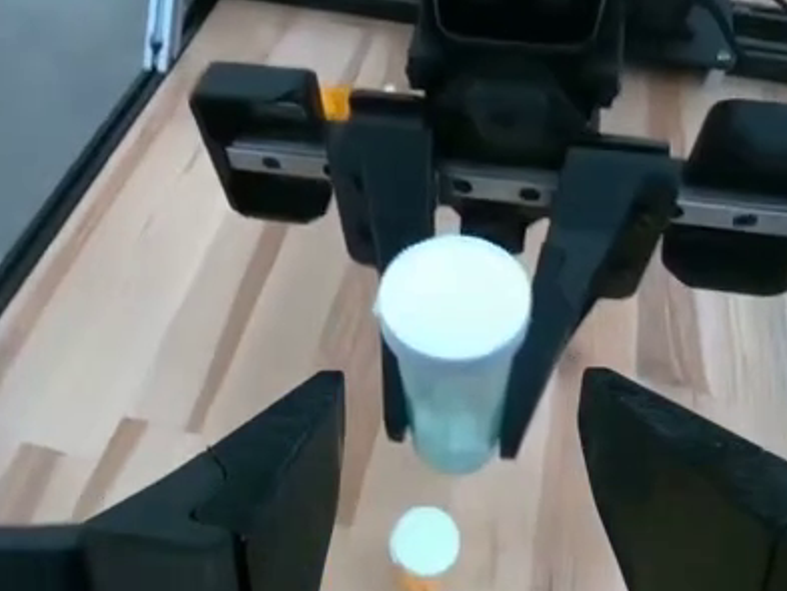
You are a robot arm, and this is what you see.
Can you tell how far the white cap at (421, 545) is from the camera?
25.1 cm
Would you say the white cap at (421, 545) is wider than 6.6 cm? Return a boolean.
False
